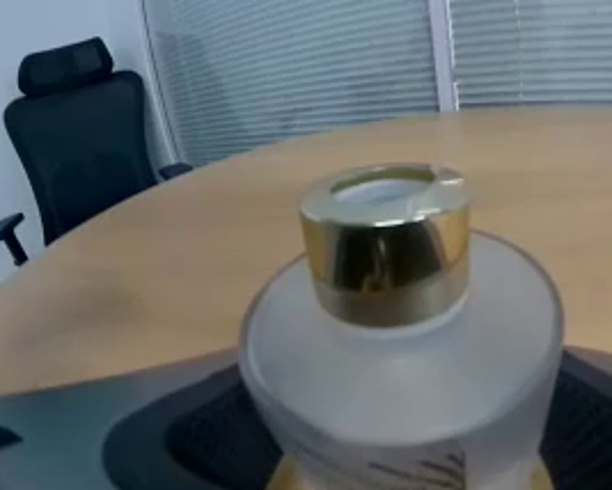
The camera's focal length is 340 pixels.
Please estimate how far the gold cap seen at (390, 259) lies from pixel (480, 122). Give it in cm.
58.2 centimeters or so.
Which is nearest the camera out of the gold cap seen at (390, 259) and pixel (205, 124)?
That would be the gold cap seen at (390, 259).
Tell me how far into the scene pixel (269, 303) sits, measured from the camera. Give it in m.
It's about 0.083 meters away.
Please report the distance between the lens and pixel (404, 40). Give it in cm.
About 68.3 centimeters.
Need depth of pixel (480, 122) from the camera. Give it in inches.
About 20.4 inches from the camera.
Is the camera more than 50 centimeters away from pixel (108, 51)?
yes
